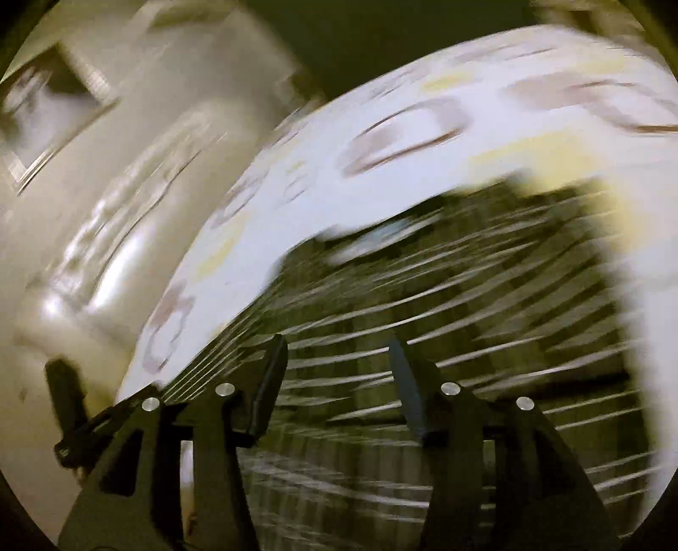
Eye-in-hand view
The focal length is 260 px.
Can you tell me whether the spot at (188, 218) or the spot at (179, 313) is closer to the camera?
The spot at (179, 313).
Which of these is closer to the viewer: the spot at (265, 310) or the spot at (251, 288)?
The spot at (265, 310).
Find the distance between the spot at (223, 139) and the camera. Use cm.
Around 124.3 cm.
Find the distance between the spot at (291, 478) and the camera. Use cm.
Around 17.0 cm.
